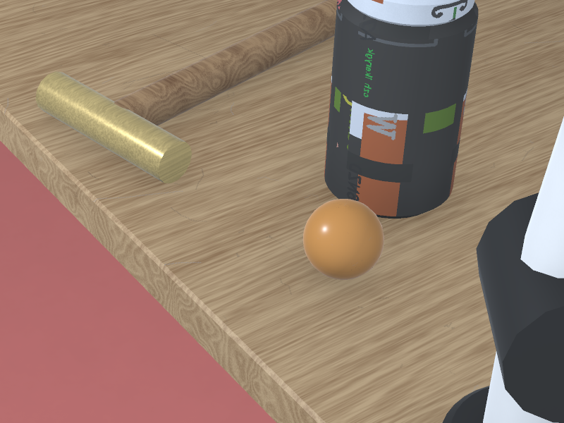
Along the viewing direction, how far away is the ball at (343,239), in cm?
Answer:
Approximately 66.0 centimeters.
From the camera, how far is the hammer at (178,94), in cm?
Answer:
79.5 centimeters from the camera.
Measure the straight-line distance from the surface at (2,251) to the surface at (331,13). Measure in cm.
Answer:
I'd say 137.2 centimeters.
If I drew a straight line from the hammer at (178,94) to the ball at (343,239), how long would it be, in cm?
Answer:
My estimate is 18.7 centimeters.
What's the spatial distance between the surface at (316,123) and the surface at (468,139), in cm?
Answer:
Around 9.6 centimeters, point to point.
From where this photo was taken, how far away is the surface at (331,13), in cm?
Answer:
Roughly 88.5 centimeters from the viewpoint.
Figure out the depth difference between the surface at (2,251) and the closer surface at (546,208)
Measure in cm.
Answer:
By about 167.7 centimeters.
